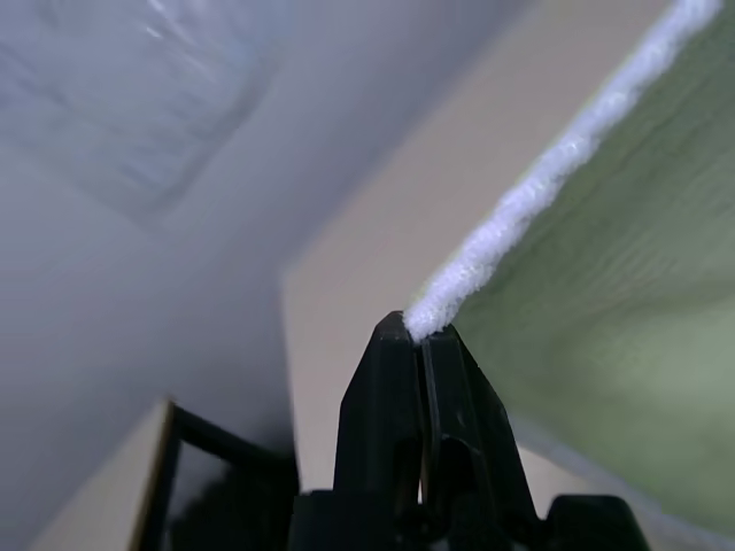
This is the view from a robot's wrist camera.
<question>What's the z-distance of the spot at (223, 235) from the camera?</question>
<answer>131.4 cm</answer>
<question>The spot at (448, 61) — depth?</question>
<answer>117.5 cm</answer>
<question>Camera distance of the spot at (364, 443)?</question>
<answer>7.2 cm</answer>
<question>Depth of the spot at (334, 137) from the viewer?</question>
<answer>122.7 cm</answer>
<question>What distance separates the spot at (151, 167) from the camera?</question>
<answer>119.0 cm</answer>
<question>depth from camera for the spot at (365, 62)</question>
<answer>114.5 cm</answer>
